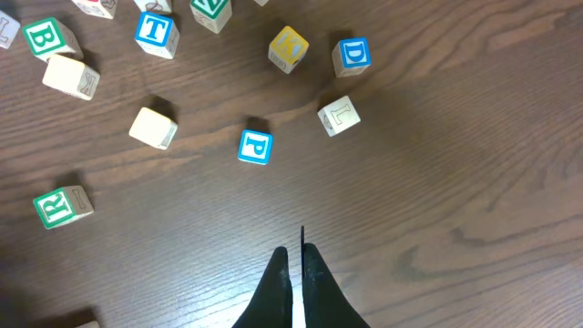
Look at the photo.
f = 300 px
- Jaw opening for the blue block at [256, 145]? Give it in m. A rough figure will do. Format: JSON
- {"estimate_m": 0.03}
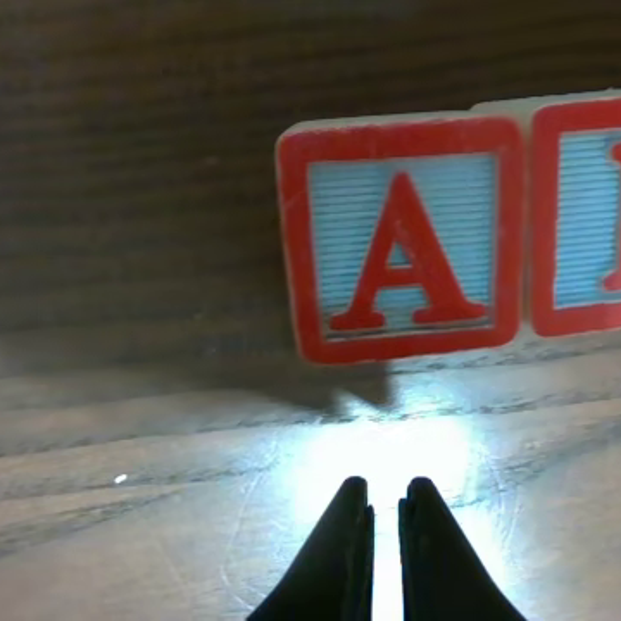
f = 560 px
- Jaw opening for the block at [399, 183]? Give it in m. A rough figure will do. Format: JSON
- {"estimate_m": 0.03}
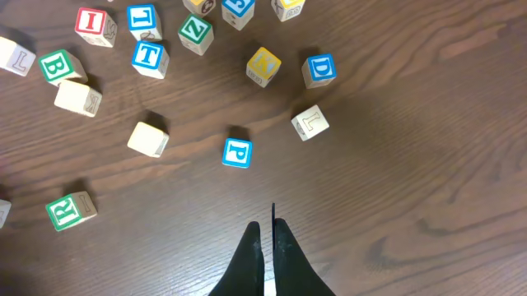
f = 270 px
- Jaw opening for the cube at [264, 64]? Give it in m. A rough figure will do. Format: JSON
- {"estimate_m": 0.03}
